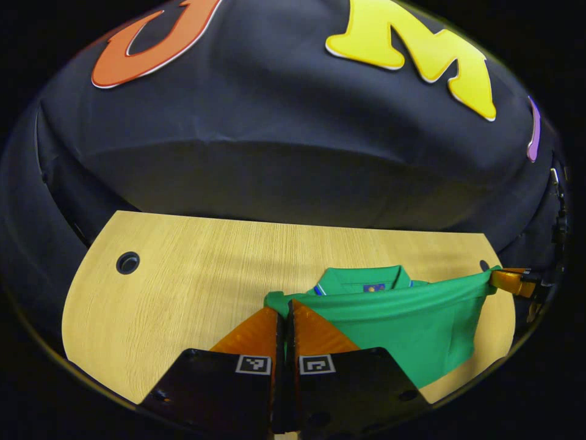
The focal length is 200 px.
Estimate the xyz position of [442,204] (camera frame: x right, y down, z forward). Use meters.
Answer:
(0.302, -0.038, 0.310)

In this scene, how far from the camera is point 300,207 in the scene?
0.324m

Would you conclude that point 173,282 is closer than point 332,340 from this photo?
No

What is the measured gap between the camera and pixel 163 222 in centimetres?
32.1

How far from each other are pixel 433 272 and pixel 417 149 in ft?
0.827

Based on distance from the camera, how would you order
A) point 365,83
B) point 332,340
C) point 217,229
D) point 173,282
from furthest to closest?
point 217,229, point 173,282, point 365,83, point 332,340

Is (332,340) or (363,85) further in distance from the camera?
(363,85)

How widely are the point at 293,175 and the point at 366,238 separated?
187 millimetres

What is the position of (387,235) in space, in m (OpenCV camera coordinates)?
(0.186, 0.034, 0.352)

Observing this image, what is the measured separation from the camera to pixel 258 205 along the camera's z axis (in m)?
0.320

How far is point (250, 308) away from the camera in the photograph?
0.227m

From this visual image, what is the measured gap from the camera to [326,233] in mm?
343

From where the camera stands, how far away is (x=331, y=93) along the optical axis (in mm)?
192

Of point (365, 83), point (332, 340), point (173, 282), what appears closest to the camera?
point (332, 340)

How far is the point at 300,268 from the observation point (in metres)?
0.283

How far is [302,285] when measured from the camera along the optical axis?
0.858ft

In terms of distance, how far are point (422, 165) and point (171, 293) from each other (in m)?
0.437

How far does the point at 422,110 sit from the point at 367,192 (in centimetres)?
17.5

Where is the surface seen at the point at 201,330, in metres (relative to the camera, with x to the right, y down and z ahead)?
(-0.117, 0.160, 0.192)

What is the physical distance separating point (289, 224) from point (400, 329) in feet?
0.872

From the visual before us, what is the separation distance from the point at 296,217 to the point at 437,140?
11.07 inches

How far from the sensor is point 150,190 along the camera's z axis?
291mm
